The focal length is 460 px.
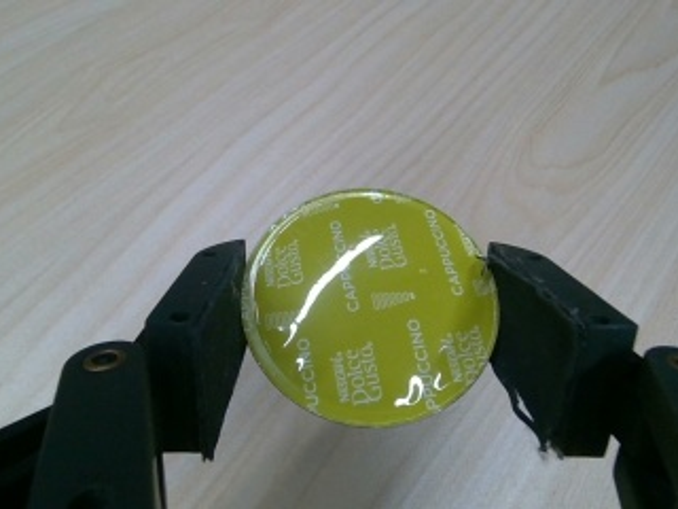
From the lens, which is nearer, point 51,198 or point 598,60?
point 51,198

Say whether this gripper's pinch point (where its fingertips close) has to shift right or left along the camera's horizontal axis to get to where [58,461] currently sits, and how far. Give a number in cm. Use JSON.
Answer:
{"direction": "left", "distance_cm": 3.7}

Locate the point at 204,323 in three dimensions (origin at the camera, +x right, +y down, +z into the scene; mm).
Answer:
(-21, 11, 71)

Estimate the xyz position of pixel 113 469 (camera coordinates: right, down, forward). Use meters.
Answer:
(-0.024, 0.023, 0.049)

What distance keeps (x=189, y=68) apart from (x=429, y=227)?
0.19 metres

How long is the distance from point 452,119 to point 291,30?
99mm

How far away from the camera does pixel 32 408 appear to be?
154 mm

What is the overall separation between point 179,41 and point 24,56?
77 millimetres

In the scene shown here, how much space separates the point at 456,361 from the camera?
81 mm

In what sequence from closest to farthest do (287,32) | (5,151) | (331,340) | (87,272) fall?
(331,340)
(87,272)
(5,151)
(287,32)

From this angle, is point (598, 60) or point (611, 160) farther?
point (598, 60)

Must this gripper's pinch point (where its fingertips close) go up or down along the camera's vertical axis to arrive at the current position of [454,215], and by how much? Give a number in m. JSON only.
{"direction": "up", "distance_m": 0.024}

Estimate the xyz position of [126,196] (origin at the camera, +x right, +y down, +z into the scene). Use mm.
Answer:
(-91, -25, 193)

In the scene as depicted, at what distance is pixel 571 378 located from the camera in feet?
0.23

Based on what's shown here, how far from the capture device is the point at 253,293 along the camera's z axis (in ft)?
0.28

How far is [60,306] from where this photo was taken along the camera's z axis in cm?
17.0

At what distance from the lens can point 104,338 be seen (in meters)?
0.17

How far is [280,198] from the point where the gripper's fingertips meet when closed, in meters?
0.10

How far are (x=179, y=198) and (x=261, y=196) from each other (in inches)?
1.38

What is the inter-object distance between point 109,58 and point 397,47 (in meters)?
0.15

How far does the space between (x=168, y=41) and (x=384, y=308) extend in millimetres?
217

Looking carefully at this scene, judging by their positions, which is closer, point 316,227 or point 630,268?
point 316,227

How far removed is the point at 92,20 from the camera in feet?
0.79

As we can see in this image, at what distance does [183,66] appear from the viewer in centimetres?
22.9

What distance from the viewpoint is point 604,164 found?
0.716 ft

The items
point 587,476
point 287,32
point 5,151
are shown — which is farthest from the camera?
point 287,32

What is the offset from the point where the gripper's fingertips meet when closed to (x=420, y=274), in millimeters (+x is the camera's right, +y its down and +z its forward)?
(9, -4, -27)
